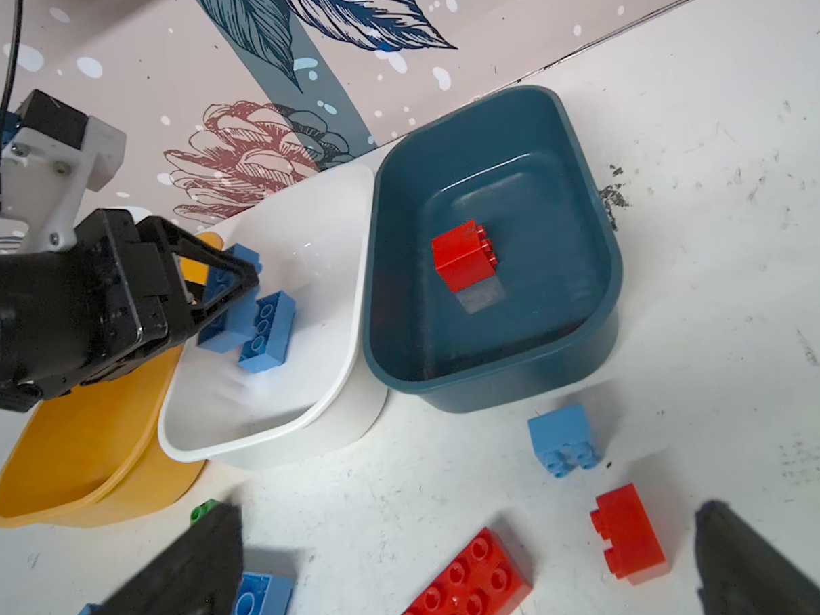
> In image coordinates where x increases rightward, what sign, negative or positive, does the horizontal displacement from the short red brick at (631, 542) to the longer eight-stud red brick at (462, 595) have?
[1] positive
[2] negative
2
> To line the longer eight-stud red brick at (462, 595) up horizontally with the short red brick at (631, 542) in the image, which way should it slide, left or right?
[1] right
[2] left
1
